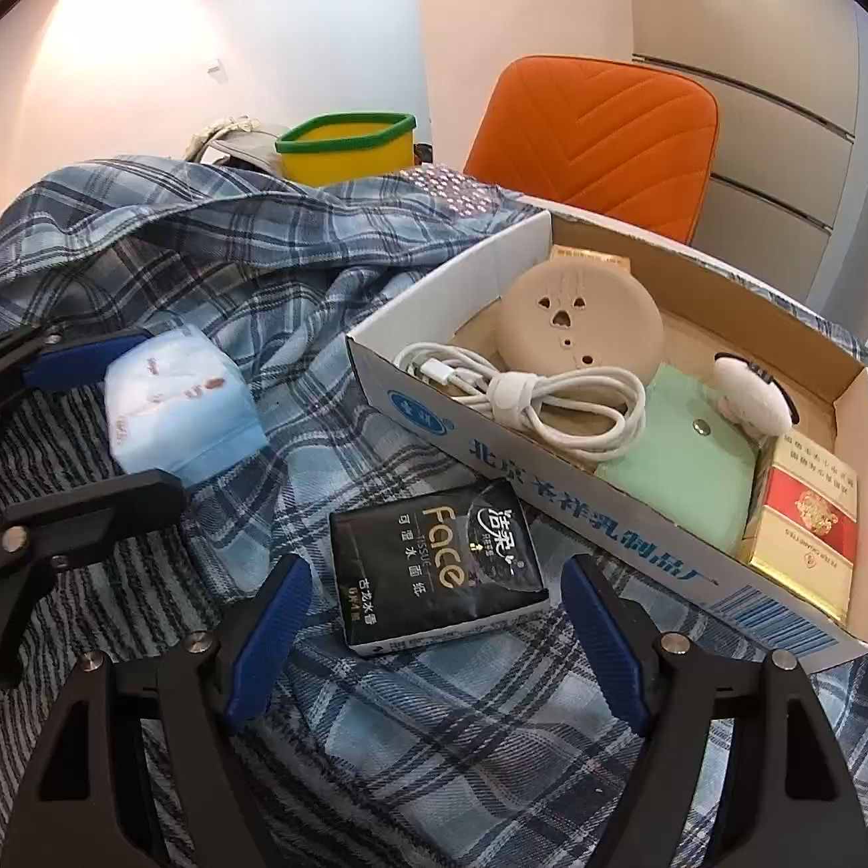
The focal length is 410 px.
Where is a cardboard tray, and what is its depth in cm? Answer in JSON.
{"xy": [504, 461], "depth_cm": 14.5}
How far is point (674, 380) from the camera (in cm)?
18.6
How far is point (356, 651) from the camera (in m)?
0.12
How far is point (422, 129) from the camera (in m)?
2.51
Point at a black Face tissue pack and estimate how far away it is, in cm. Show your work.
Position in the image: (437, 561)
Edges: (336, 589), (533, 544)
Size in pixels = sqrt((533 - 336)^2 + (589 - 544)^2) = 202 px
Physical size ≈ 6.4 cm
Distance from the camera = focal length * physical size / size in pixels = 410 * 6.4 / 202 = 13.0 cm
